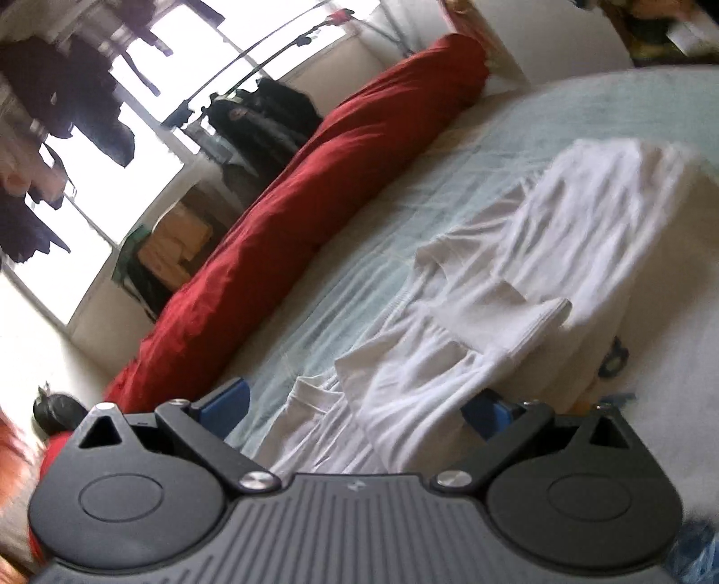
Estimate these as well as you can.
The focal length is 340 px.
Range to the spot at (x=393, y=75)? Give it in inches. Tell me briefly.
The z-distance from the camera to the spot at (x=393, y=75) is 22.2 inches.

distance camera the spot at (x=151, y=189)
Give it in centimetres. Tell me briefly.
From the lens, the spot at (x=151, y=189) is about 180.1 centimetres away.

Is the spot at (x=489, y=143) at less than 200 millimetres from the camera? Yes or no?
No

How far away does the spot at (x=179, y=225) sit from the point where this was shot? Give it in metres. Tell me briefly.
The z-distance from the camera to the spot at (x=179, y=225) is 1.402 metres.

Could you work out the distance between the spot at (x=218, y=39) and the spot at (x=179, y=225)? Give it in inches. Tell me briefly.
As the crow flies, the spot at (x=218, y=39) to the spot at (x=179, y=225) is 55.6 inches.

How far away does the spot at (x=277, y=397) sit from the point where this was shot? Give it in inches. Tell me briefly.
The estimated depth of the spot at (x=277, y=397) from the camera is 11.9 inches.

